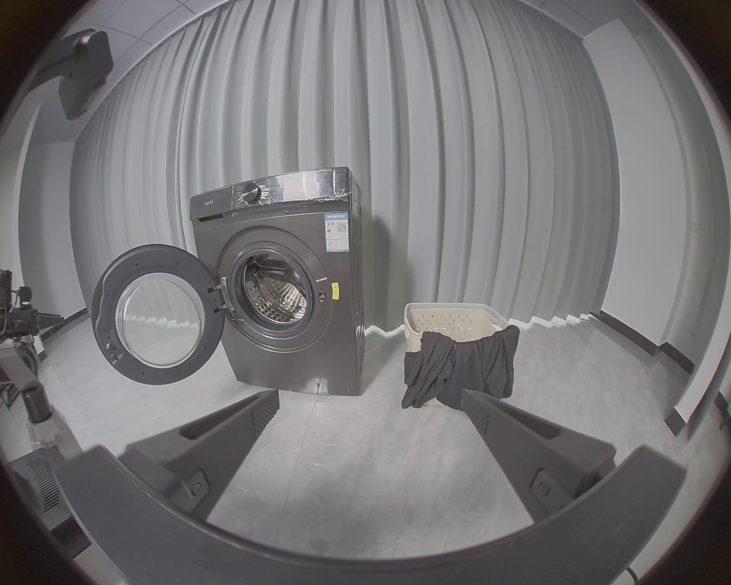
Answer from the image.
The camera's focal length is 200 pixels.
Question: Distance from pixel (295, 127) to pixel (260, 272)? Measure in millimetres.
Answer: The actual distance between pixel (260, 272) and pixel (295, 127) is close to 856 mm.

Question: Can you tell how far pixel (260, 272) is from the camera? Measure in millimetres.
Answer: Pixel (260, 272) sits 829 mm from the camera.

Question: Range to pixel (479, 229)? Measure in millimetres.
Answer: Measured from the camera, pixel (479, 229) is 1055 mm away.

